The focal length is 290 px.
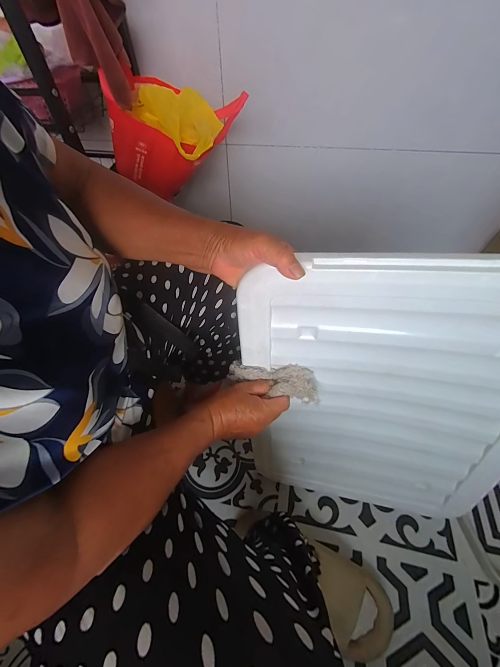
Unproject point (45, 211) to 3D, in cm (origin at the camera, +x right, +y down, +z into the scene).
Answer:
(-17.5, -10.6, 22.6)

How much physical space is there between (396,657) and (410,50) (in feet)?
4.324

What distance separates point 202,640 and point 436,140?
1.260m

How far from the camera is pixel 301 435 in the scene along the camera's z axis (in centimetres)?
55.1

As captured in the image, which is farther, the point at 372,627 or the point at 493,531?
the point at 493,531

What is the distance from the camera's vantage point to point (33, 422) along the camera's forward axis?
7.89 inches

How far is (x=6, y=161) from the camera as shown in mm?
193

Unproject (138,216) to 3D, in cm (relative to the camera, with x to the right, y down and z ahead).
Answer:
(-12.9, -13.7, 31.1)

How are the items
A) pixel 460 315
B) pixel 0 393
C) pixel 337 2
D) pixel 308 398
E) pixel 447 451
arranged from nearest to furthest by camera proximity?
pixel 0 393 → pixel 460 315 → pixel 308 398 → pixel 447 451 → pixel 337 2

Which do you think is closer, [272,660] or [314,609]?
[272,660]

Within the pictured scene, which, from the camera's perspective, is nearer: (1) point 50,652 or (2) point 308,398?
(1) point 50,652

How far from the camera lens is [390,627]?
544 millimetres

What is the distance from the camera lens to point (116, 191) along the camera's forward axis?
301 millimetres

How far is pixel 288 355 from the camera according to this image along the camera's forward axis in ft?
1.361

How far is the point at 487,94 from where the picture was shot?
770 millimetres

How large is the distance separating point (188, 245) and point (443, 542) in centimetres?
73.8

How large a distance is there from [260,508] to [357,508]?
203 millimetres

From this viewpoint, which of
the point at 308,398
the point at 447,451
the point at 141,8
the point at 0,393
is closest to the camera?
the point at 0,393

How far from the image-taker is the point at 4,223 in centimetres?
18.7

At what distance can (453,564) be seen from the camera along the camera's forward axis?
0.608 m

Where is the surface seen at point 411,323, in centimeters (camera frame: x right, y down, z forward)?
(18.0, -1.6, 34.0)

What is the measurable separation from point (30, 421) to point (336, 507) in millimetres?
645

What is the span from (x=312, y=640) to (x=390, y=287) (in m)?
0.298
